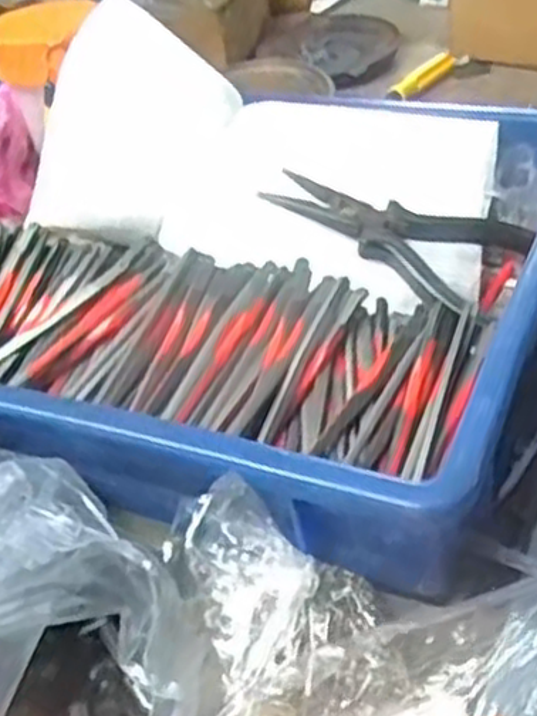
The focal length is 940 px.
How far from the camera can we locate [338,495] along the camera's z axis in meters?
0.325

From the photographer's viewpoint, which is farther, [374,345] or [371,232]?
[371,232]

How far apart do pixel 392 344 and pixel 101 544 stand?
6.05 inches

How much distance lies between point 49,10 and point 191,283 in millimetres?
221

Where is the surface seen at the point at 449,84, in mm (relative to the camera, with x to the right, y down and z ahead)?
(136, -205, 691)

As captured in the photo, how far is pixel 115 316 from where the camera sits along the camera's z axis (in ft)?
1.440

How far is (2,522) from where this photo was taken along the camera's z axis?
0.339 metres

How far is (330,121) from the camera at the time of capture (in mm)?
515

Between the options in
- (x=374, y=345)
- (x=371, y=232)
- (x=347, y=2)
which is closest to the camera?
(x=374, y=345)

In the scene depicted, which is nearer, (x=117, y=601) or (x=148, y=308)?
(x=117, y=601)

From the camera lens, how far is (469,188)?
1.640ft

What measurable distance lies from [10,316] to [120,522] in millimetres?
119

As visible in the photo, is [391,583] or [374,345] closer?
[391,583]

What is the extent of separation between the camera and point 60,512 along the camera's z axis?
0.350 m

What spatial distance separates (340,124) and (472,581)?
265mm

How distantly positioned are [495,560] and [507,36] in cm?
44.5

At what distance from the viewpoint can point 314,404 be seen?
1.308 ft

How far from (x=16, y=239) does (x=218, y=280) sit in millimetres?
120

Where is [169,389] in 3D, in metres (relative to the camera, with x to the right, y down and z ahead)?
(-0.043, 0.014, 0.411)

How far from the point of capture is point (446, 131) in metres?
0.503

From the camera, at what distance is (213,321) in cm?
42.3

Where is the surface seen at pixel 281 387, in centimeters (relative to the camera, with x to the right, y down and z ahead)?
(0.6, 1.2, 39.6)

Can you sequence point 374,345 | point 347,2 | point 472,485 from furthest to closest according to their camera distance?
point 347,2
point 374,345
point 472,485
